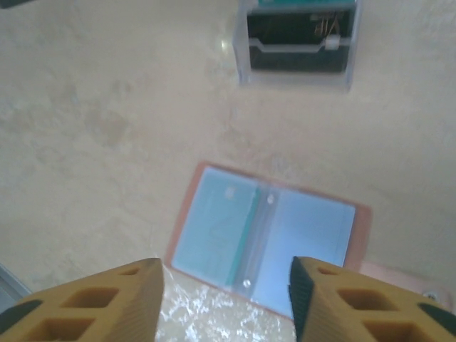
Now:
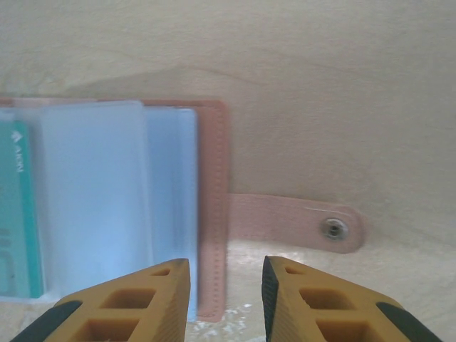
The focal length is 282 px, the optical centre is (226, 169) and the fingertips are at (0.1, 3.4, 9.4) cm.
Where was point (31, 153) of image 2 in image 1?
[258, 206]
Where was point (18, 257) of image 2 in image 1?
[227, 257]
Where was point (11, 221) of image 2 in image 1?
[232, 236]
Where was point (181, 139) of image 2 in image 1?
[345, 222]
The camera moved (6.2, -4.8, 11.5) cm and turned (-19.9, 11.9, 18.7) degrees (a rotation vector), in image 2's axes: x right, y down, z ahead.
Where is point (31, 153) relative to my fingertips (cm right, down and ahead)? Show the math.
In image 1: (258, 206)
Lens distortion: small
Without the rotation = (258, 206) rotated by (19.9, -11.9, -18.7) degrees = (194, 106)
Disparity in x = 194 - 31 = 163 px
Pixels from centre = 194 - 226 = -32 px
Depth = (focal length * move right - pixels from centre * move ahead) / disparity = (282 * 6.2 - (-32) * 11.5) / 163 = (1748.4 - (-368)) / 163 = 2116.4 / 163 = 13.0 cm
Right of the camera = (x - centre x) * depth / focal length = (31 - 226) * 13.0 / 282 = -9.0 cm
Down from the camera = (y - centre y) * depth / focal length = (153 - 169) * 13.0 / 282 = -0.7 cm
From the fingertips = (right, down, depth) - fingertips = (-9.0, -0.7, 13.0) - (0.1, 3.4, 9.4) = (-9.1, -4.1, 3.6) cm
Between the fingers? no
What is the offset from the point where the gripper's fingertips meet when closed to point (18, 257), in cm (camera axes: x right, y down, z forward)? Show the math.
In image 1: (227, 257)
Lens distortion: small
Without the rotation = (227, 257) rotated by (19.9, -11.9, -18.7) degrees = (181, 163)
Disparity in x = 181 - 18 = 163 px
Pixels from centre = 181 - 226 = -45 px
Depth = (focal length * move right - pixels from centre * move ahead) / disparity = (282 * 6.2 - (-45) * 11.5) / 163 = (1748.4 - (-517.5)) / 163 = 2265.9 / 163 = 13.9 cm
Right of the camera: about -10.4 cm
Down from the camera: about 4.4 cm
From the fingertips = (right, down, depth) - fingertips = (-10.4, 4.4, 13.9) - (0.1, 3.4, 9.4) = (-10.5, 1.0, 4.5) cm
Between the fingers? no
